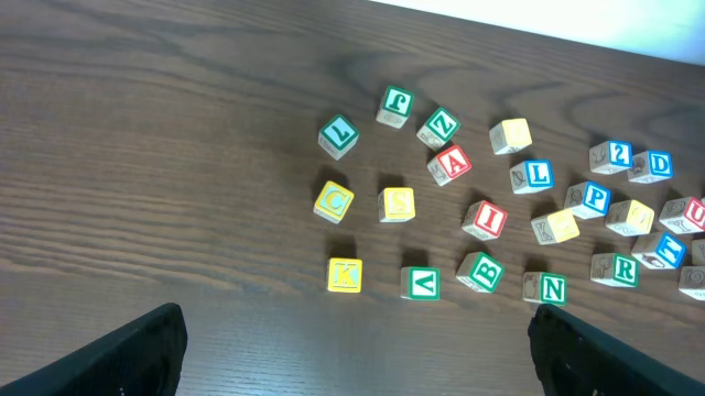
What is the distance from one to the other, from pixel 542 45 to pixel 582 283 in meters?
0.301

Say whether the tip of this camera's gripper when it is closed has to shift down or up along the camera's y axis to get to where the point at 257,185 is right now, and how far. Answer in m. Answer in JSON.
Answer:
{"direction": "up", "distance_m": 0.047}

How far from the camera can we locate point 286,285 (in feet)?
1.147

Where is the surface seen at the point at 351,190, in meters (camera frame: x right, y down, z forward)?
(-0.003, -0.008, 0.380)

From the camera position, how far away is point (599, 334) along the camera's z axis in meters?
0.072

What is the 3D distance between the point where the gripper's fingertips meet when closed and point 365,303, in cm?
27.2

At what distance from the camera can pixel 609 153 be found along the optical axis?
1.324 feet

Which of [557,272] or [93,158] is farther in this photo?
[557,272]

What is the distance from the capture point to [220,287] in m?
0.340

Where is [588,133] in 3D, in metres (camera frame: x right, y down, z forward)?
(0.291, -0.081, 0.441)

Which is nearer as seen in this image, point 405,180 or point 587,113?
point 405,180

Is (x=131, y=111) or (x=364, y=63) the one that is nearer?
(x=131, y=111)

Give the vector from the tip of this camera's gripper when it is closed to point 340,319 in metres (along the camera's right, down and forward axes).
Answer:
(-0.013, 0.085, 0.255)

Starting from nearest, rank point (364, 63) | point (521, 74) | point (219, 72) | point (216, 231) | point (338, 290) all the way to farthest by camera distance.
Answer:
point (338, 290) → point (216, 231) → point (219, 72) → point (364, 63) → point (521, 74)

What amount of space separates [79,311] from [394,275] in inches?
11.55

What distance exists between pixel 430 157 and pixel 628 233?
245 mm

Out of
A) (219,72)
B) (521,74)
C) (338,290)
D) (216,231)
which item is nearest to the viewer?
(338,290)

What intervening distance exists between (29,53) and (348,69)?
327 millimetres

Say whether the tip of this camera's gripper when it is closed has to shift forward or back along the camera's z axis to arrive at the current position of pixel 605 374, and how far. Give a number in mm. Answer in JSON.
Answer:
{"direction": "back", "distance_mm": 31}

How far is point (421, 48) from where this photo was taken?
0.431m

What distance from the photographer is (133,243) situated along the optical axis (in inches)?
13.26

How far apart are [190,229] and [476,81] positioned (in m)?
0.362

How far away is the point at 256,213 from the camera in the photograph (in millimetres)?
360

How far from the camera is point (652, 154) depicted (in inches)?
16.22

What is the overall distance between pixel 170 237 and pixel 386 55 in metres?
0.308

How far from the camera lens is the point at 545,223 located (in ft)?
1.242

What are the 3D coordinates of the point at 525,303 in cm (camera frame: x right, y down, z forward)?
(18.4, 11.3, 38.3)
